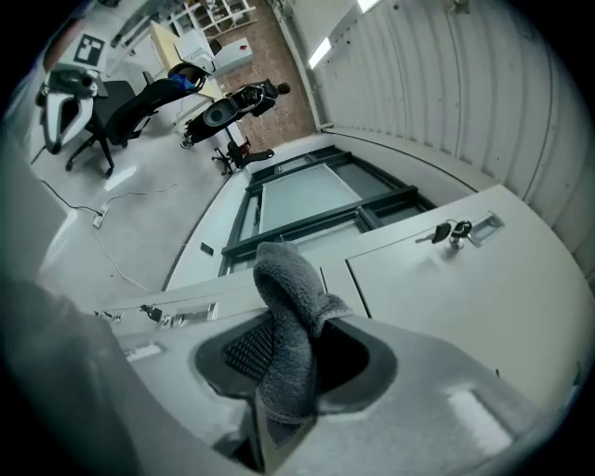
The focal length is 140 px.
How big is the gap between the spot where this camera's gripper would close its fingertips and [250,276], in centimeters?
10.0

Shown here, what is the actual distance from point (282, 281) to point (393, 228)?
165 millimetres

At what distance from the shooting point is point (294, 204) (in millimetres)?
1851

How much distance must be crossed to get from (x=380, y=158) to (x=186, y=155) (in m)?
2.89

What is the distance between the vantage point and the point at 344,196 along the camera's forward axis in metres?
1.62

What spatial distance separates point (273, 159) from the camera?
10.387ft

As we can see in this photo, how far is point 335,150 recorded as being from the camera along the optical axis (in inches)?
120.08

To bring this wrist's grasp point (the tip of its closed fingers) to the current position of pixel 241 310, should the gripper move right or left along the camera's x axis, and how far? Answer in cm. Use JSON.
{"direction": "left", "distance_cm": 6.3}

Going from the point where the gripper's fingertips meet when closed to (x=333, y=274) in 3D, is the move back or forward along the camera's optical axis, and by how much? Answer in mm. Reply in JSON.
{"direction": "forward", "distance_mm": 46}

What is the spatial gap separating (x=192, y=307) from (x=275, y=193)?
7.422 feet

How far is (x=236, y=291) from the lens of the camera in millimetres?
175

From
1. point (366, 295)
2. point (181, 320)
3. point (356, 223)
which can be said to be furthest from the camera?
point (356, 223)

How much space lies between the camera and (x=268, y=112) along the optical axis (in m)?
3.13

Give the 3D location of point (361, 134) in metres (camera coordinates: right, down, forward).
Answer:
(1.147, -1.947, 2.103)

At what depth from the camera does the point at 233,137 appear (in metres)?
3.27

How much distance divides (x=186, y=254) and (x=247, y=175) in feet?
8.80

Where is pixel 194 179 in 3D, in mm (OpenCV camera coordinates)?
(-1549, -893, 1712)

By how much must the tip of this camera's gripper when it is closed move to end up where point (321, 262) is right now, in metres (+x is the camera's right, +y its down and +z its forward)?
(0.034, -0.025, 0.063)

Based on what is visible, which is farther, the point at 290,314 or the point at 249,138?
the point at 249,138

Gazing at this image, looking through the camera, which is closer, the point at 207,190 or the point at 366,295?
the point at 366,295

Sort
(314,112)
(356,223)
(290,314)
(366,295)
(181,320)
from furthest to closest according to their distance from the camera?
(314,112) → (356,223) → (181,320) → (366,295) → (290,314)

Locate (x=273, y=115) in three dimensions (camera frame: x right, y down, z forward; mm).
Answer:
(-716, -3540, 3197)

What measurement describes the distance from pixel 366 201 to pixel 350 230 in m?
0.36

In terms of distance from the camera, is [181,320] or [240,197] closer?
[181,320]

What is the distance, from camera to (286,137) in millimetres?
3590

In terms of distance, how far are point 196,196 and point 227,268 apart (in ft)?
3.86

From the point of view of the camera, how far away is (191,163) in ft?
5.59
